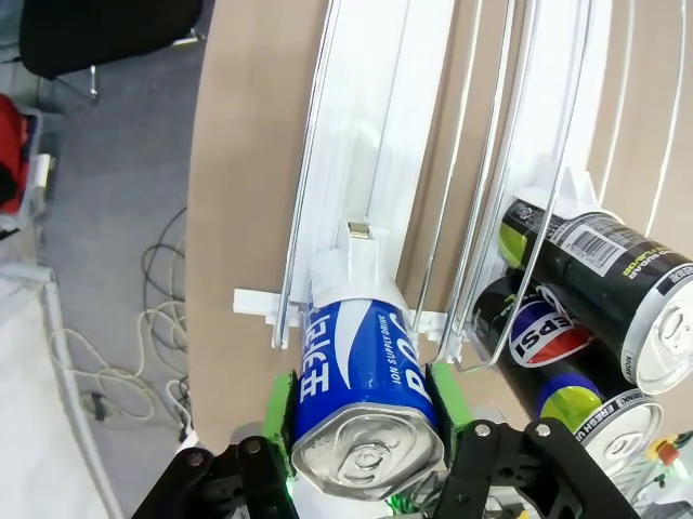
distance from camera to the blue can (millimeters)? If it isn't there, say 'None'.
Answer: I'd say 120mm.
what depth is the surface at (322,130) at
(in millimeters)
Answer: Close to 211mm.
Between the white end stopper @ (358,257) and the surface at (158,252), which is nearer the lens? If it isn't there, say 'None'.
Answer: The white end stopper @ (358,257) is the nearer one.
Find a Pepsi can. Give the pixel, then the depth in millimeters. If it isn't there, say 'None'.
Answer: (538,344), 184mm
